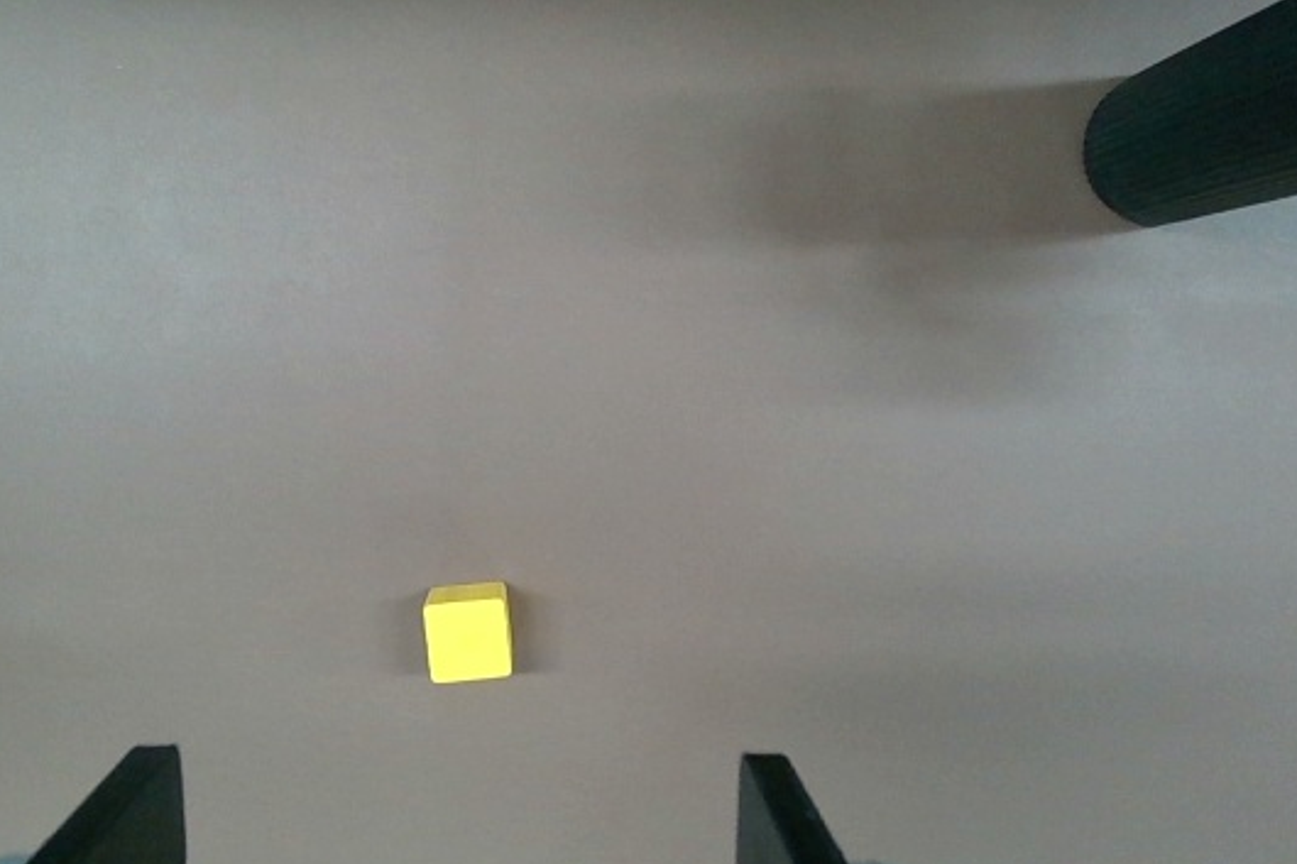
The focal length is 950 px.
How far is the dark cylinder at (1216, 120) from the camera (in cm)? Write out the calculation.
Real span ≈ 8.9 cm
Edge pixels: (1182, 51), (1257, 202)
Span in pixels = sqrt((1257 - 1182)^2 + (202 - 51)^2) = 169 px
Depth = focal length * real span / span in pixels = 950 * 8.9 / 169 = 50.0 cm
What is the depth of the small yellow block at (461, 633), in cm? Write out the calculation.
Real span ≈ 5.1 cm
Edge pixels: (428, 636), (511, 629)
Span in pixels = sqrt((511 - 428)^2 + (636 - 629)^2) = 83 px
Depth = focal length * real span / span in pixels = 950 * 5.1 / 83 = 58.4 cm
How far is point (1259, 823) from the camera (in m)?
0.624
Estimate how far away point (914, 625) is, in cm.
62.0
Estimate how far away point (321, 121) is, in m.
0.603
